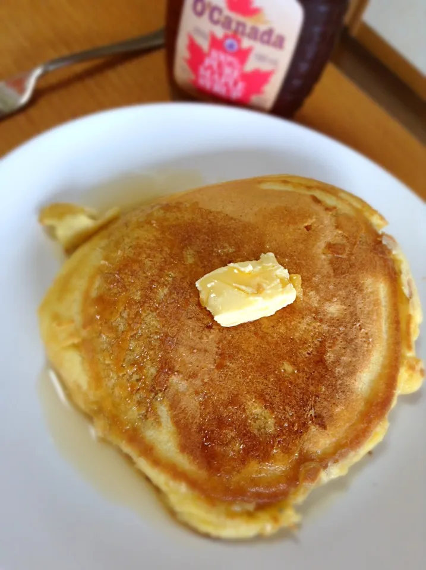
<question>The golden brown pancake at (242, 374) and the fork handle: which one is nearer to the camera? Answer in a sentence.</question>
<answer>Of the golden brown pancake at (242, 374) and the fork handle, the camera is closer to the golden brown pancake.</answer>
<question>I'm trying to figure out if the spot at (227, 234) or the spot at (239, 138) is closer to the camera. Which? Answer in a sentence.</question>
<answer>Weighing the spot at (227, 234) against the spot at (239, 138) for camera distance, the nearer is the spot at (227, 234).</answer>
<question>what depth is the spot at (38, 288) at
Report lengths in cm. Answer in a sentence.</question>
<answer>From where the picture was taken, the spot at (38, 288) is about 27.9 cm away.</answer>
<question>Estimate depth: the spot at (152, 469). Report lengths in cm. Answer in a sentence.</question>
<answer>The spot at (152, 469) sits 25.6 cm from the camera.</answer>
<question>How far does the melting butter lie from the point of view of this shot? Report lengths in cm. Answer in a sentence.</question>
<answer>The distance from the camera to the melting butter is 25.4 cm.</answer>
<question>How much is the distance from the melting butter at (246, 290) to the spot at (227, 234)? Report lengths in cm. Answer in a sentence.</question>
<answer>The distance separating the melting butter at (246, 290) and the spot at (227, 234) is roughly 3.0 cm.</answer>
